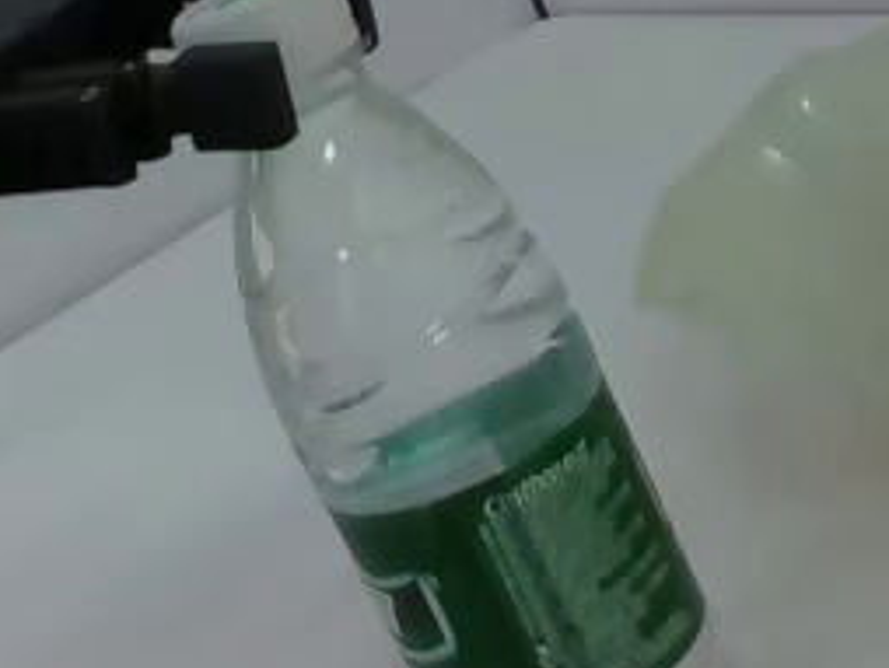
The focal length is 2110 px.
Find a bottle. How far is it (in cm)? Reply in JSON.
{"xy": [428, 358], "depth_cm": 39.0}
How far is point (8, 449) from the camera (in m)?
0.799
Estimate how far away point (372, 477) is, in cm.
39.6
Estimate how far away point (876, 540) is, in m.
0.478
